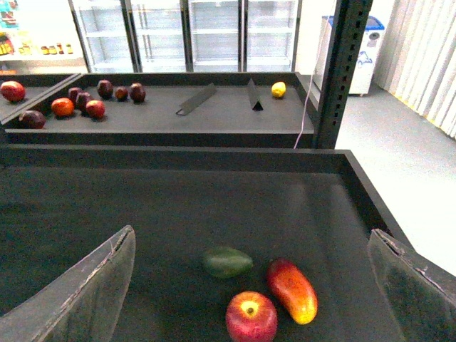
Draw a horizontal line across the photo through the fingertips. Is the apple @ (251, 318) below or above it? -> Below.
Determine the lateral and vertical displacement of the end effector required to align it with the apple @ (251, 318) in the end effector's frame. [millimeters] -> Right: 27 millimeters, down: 328 millimeters.
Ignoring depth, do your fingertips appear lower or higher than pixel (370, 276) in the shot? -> Higher.
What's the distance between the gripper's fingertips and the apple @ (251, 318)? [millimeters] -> 377 millimeters.
